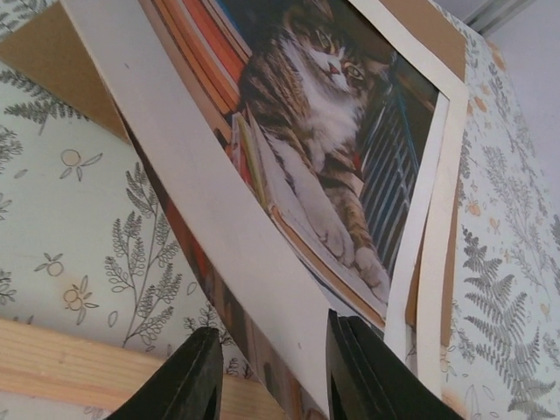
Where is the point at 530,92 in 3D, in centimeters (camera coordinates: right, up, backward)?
(33.1, 15.5, -50.5)

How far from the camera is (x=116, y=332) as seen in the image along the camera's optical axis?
0.15 meters

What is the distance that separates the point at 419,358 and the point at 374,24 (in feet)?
0.98

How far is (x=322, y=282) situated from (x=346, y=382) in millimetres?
140

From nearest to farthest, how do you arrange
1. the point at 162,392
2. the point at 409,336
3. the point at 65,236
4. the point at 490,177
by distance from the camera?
1. the point at 162,392
2. the point at 65,236
3. the point at 409,336
4. the point at 490,177

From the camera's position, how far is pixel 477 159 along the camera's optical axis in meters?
0.39

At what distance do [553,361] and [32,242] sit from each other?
15.42 inches

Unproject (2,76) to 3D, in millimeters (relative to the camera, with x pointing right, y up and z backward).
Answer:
(-126, 60, -164)

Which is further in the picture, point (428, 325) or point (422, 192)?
point (422, 192)

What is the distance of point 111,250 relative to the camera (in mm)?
162

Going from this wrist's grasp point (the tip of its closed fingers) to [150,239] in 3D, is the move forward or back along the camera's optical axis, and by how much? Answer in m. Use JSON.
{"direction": "forward", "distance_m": 0.079}

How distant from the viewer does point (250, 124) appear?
22.6 centimetres

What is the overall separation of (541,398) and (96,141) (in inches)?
14.11

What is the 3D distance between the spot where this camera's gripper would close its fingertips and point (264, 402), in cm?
7.8

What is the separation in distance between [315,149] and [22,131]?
0.16 metres

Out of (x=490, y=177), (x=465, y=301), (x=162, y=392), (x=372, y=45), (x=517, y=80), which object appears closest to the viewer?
(x=162, y=392)

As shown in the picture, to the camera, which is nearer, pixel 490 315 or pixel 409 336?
pixel 409 336

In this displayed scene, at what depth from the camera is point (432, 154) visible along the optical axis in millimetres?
334

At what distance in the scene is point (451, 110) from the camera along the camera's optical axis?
0.38 metres

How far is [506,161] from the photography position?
423mm

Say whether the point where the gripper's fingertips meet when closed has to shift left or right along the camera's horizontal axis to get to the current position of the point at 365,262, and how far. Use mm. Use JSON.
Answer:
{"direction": "right", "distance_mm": 55}

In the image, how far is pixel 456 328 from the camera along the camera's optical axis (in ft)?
0.88

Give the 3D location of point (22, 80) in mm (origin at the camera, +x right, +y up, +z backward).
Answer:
(-119, 60, -168)

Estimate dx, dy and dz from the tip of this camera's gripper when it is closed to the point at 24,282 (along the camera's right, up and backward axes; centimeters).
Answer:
(-9.8, 0.7, -4.6)

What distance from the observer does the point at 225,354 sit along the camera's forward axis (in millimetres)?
173

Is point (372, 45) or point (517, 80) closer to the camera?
point (372, 45)
